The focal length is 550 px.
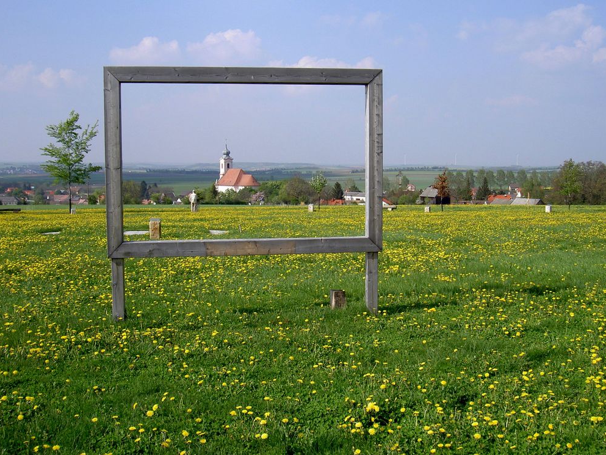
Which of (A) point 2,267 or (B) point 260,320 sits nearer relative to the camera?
(B) point 260,320

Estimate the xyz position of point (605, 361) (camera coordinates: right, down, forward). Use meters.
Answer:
(3.35, 1.48, 6.02)

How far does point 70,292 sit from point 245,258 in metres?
5.18

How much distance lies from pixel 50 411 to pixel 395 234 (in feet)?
58.3

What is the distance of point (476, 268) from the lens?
12.4 m

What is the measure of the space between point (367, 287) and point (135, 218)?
83.7ft

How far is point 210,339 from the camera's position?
22.8 feet

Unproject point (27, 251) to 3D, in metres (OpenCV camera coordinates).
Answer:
(-8.09, 0.72, 16.17)

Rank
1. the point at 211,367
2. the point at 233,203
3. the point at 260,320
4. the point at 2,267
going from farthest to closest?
1. the point at 233,203
2. the point at 2,267
3. the point at 260,320
4. the point at 211,367

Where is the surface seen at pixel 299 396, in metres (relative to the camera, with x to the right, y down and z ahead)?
(-0.03, 1.61, 5.22)

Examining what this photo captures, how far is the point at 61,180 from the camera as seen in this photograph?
48383 millimetres

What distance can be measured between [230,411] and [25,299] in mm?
6343

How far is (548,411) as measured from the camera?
15.6 ft

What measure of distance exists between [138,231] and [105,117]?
15105mm

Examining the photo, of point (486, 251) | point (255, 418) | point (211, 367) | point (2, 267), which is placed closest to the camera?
point (255, 418)

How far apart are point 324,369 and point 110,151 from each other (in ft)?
14.0

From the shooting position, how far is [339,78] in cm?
813

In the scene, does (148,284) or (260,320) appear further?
(148,284)

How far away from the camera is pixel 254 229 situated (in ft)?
75.6

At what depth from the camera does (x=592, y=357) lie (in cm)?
607

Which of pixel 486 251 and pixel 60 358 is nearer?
pixel 60 358

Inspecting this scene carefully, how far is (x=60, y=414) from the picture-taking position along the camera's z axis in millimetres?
4822

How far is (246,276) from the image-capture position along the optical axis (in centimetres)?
1187
